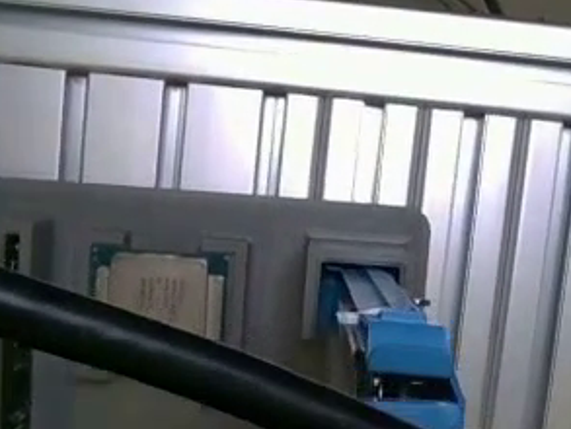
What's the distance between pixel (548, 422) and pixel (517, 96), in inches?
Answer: around 5.3 inches
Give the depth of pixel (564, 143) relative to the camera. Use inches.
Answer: around 12.1 inches
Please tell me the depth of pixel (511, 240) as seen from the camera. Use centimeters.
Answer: around 30.9 centimeters
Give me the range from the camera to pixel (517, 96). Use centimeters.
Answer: around 30.6 centimeters
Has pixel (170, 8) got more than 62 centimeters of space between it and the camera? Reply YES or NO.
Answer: NO
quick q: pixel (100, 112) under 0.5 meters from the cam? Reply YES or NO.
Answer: YES
